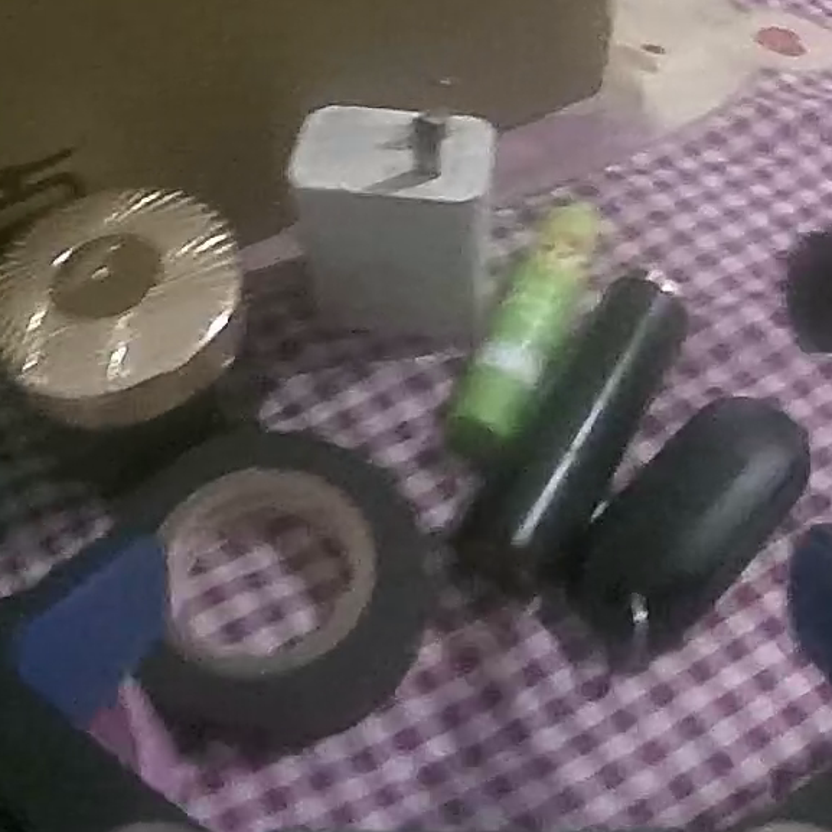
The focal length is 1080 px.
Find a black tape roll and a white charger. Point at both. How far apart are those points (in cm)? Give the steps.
Black tape roll: pixel (289, 578), depth: about 22.5 cm
White charger: pixel (395, 212), depth: about 23.8 cm
Gap in the image plane: about 8.3 cm
Depth gap = 23.8 - 22.5 = 1.3 cm
Straight-line distance = sqrt(gap in the image plane^2 + depth gap^2) = sqrt(8.3^2 + 1.3^2) = 8.4 cm
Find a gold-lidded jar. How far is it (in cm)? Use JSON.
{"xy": [114, 303], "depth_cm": 21.9}
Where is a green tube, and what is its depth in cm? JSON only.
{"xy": [525, 326], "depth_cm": 25.3}
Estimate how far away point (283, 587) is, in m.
0.22
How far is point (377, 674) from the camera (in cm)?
20.3
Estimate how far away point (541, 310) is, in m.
0.26
